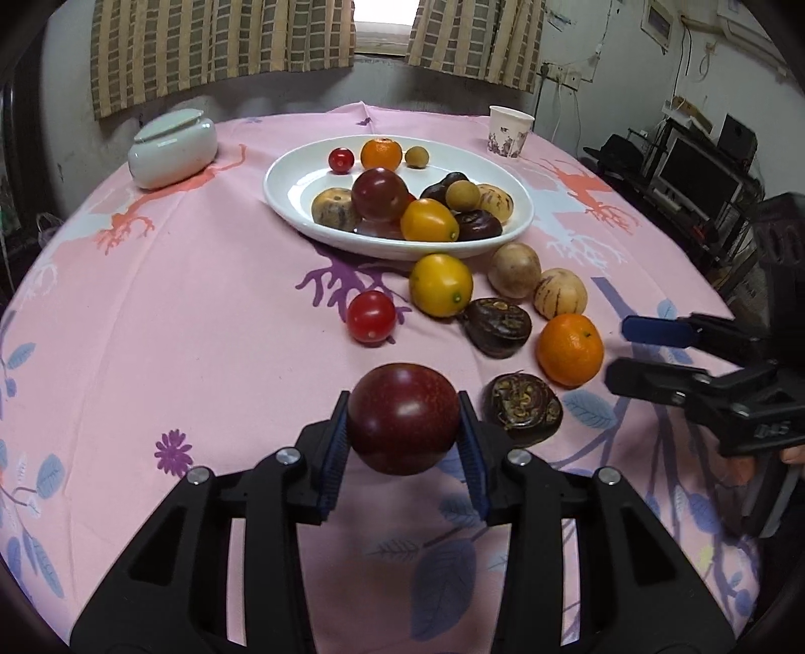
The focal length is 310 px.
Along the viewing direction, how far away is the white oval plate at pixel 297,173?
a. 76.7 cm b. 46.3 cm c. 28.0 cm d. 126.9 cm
c
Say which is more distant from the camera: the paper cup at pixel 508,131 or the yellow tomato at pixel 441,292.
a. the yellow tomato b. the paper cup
b
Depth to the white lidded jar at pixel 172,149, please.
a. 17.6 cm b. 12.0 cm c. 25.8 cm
c
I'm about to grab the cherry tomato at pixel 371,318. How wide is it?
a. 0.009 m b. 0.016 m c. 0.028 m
c
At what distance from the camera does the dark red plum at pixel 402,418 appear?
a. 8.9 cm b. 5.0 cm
a
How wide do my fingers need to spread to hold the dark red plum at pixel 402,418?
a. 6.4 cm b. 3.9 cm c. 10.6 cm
b
